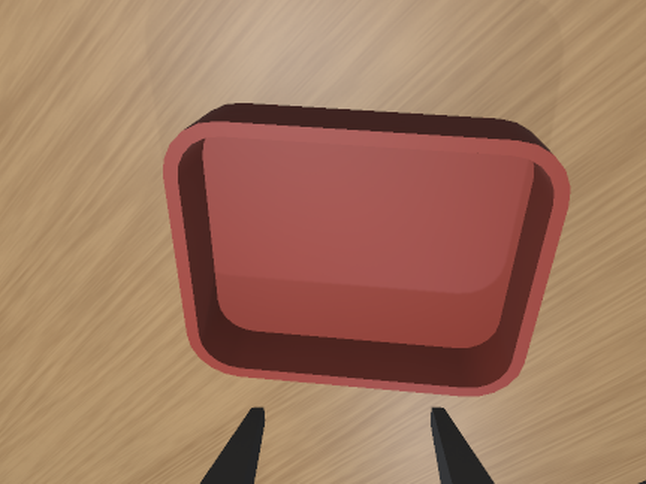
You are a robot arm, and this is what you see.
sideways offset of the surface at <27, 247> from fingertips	15 centimetres left
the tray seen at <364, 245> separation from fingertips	10 centimetres
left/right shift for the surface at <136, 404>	12 centimetres left
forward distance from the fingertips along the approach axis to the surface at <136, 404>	12 centimetres
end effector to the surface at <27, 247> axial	11 centimetres
